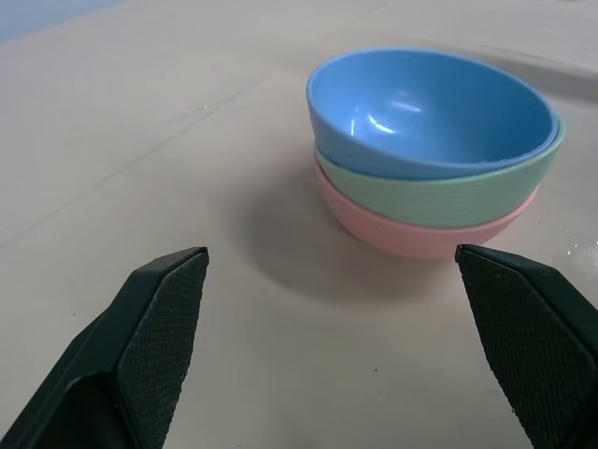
Hey, which is nearer the camera, the blue bowl located at (420, 108) or the green bowl located at (439, 192)? Tell me briefly.

The closer one is the green bowl.

Check whether the distance from the camera to the spot at (199, 190) is below 600 millimeters.

yes

Judging by depth only, is the spot at (363, 326) nearer to the viewer than the spot at (198, 251)?

no

Estimate how far from the lens the pink bowl located at (411, 234) is. (in millimetres) Tell me briefly.

The camera is 187 millimeters from the pink bowl located at (411, 234).

Give me the range from the camera to the spot at (280, 321). (in millimetres) Tell me briefly.

210 millimeters.

